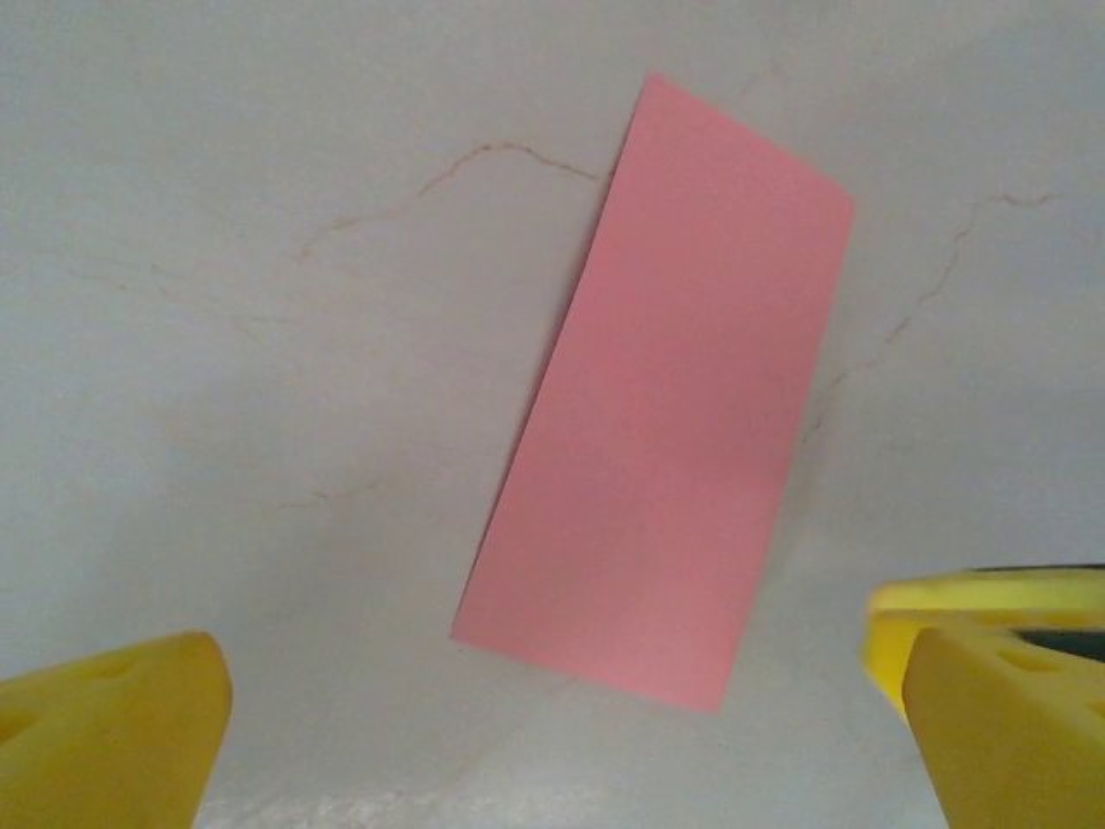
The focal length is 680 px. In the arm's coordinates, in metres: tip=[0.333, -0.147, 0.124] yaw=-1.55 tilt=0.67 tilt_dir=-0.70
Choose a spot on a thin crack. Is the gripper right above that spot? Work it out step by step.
Thin crack: at (473, 154)
Going straight down, the gripper lands at: (386, 553)
Gap right in the picture: about 0.025 m
Gap up in the picture: about 0.115 m
Picture right, in the arm's axes = (cos(yaw), sin(yaw)) = (cos(-1.55), sin(-1.55)) = (0.021, -1.000)
Picture up, in the arm's axes = (-sin(yaw), cos(yaw)) = (1.000, 0.021)
Move = gap right * picture right + gap up * picture up = 0.025 * (0.021, -1.000) + 0.115 * (1.000, 0.021) = (0.116, -0.023) m
New position = tip + move = (0.333, -0.147) + (0.116, -0.023) = (0.449, -0.170) m
Distance to move = sqrt(0.116^2 + (-0.023)^2) = 0.118 m
Lined up (within 0.02 m)? 0.118 >= 0.02, so no
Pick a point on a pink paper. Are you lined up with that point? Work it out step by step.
Pink paper: at (618, 565)
Going straight down, the gripper lands at: (386, 553)
Gap right in the picture: about 0.075 m
Gap up in the picture: about -0.011 m
Picture right, in the arm's axes = (cos(yaw), sin(yaw)) = (cos(-1.55), sin(-1.55)) = (0.021, -1.000)
Picture up, in the arm's axes = (-sin(yaw), cos(yaw)) = (1.000, 0.021)
Move = gap right * picture right + gap up * picture up = 0.075 * (0.021, -1.000) + (-0.011) * (1.000, 0.021) = (-0.009, -0.075) m
New position = tip + move = (0.333, -0.147) + (-0.009, -0.075) = (0.324, -0.222) m
Distance to move = sqrt((-0.009)^2 + (-0.075)^2) = 0.076 m
Lined up (within 0.02 m)? 0.076 >= 0.02, so no
